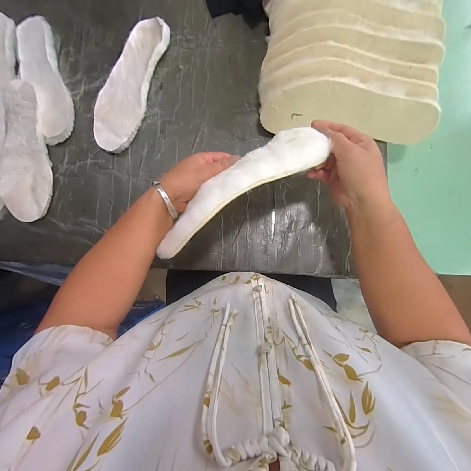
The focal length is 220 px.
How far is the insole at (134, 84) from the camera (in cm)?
45.3
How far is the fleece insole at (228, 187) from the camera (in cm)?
28.5
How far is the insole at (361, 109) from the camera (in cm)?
37.1
